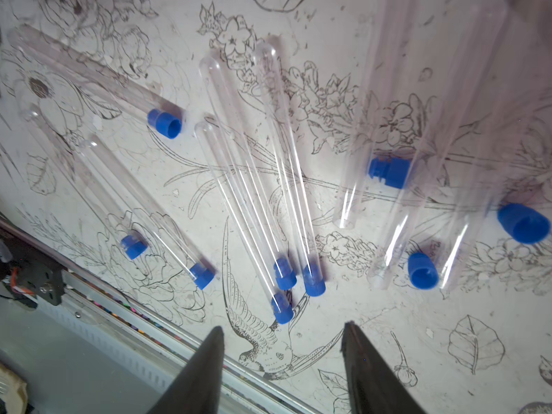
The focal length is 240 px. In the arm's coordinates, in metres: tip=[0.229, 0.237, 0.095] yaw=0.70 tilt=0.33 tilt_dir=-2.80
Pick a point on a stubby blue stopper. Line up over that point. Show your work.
Stubby blue stopper: at (422, 272)
Spot straight below the gripper: (322, 237)
Error right in the image ≈ 0.063 m
Error up in the image ≈ -0.003 m
Image right, in the arm's axes = (cos(yaw), sin(yaw)) = (cos(0.70), sin(0.70)) = (0.765, 0.644)
Image up, in the arm's axes = (-sin(yaw), cos(yaw)) = (-0.644, 0.765)
Move = error right × image right + error up × image up = 0.063 × (0.765, 0.644) + (-0.003) × (-0.644, 0.765) = (0.050, 0.038) m
New position = tip + move = (0.229, 0.237) + (0.050, 0.038) = (0.279, 0.275) m
Distance to move = √(0.050² + 0.038²) = 0.063 m
Lined up to begin with (within 0.02 m)? 0.063 ≥ 0.02, so no
